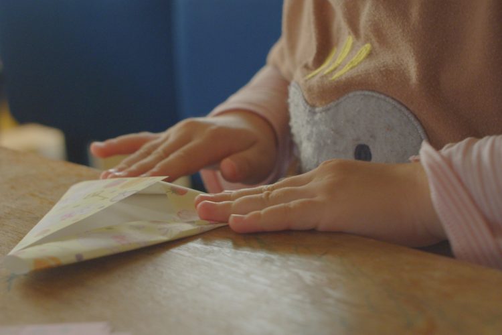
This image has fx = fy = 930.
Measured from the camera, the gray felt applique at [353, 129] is 0.538 meters away.
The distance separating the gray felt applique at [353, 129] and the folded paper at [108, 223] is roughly 0.170 meters.
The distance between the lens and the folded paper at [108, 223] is 0.436 meters.
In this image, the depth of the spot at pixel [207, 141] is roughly 0.564 meters.
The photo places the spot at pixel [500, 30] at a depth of 0.485 meters.
